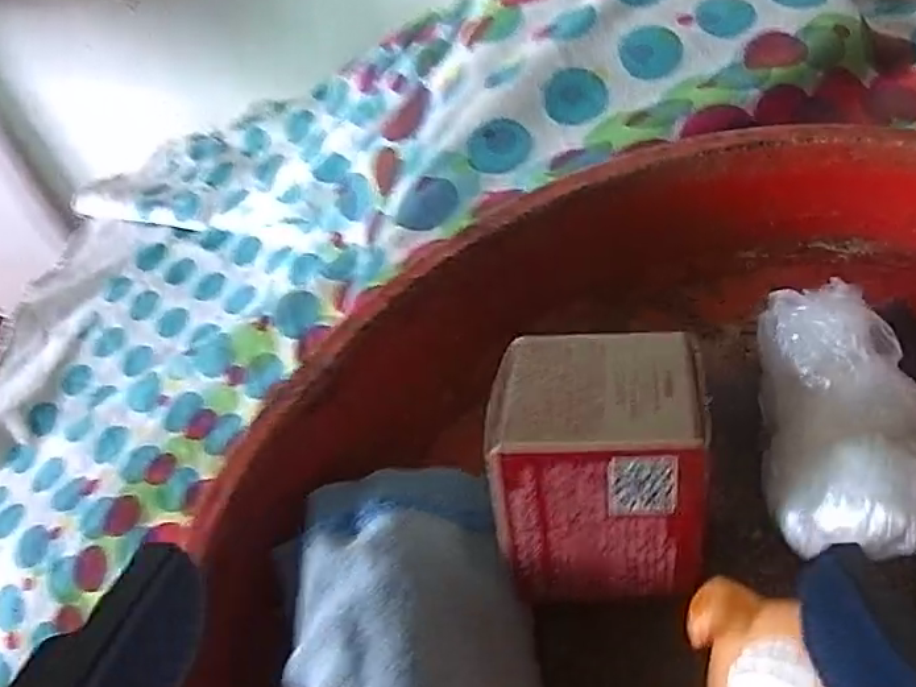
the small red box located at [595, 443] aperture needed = 4.3 centimeters
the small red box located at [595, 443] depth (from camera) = 15.3 centimeters
